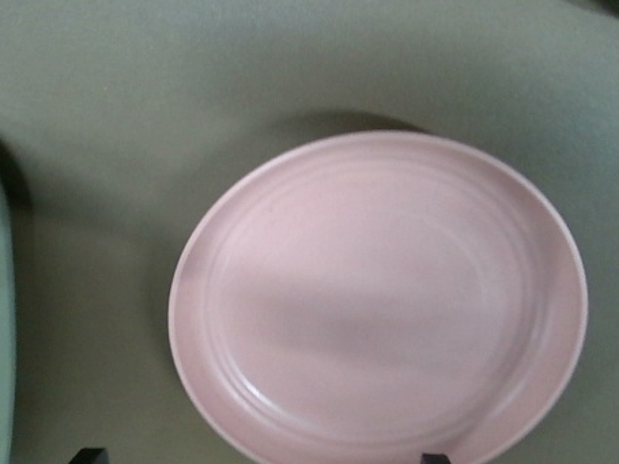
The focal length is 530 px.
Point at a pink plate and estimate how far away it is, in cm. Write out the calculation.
Position in the image: (377, 306)
Edges: (168, 311), (587, 311)
Apparent size = 587 − 168 = 419 px
Physical size ≈ 19.9 cm
Distance from the camera = focal length × physical size / apparent size = 530 × 19.9 / 419 = 25.2 cm
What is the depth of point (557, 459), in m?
0.313
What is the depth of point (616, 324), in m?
0.273
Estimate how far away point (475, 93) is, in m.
0.226
